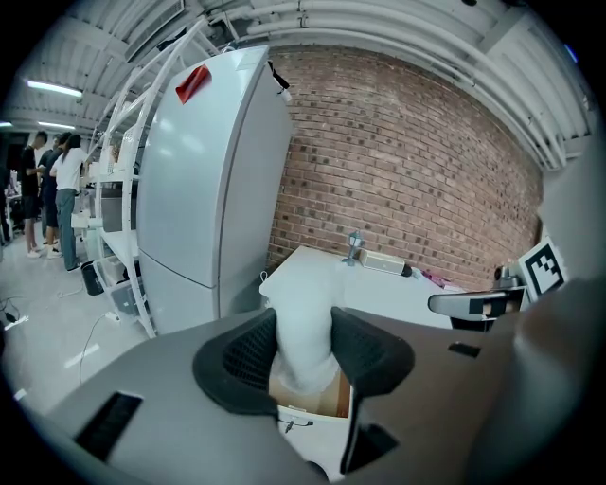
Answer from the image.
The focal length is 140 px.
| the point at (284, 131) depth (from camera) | 66 cm. |
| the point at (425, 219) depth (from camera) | 80 cm. |
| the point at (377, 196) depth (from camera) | 84 cm. |
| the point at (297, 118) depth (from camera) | 82 cm. |
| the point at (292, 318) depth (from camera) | 8 cm. |
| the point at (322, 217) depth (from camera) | 91 cm. |
